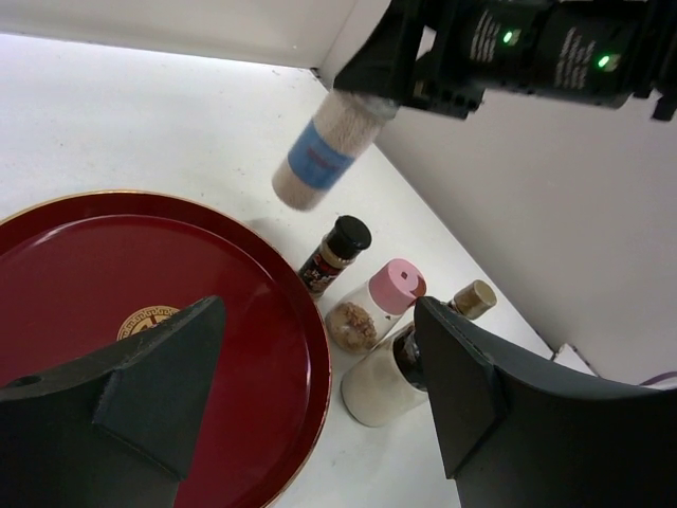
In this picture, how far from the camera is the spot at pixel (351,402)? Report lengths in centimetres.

39.5cm

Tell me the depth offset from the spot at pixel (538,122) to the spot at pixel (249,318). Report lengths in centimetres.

-23.7cm

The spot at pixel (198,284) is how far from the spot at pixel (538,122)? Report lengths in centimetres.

56.9cm

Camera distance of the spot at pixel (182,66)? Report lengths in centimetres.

60.6cm

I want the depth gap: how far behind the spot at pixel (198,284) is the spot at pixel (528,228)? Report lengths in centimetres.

29.5cm

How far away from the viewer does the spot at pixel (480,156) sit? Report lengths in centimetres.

71.4cm

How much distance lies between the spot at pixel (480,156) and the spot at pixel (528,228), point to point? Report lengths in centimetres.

14.8cm

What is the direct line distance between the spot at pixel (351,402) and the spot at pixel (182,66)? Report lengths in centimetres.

53.1cm

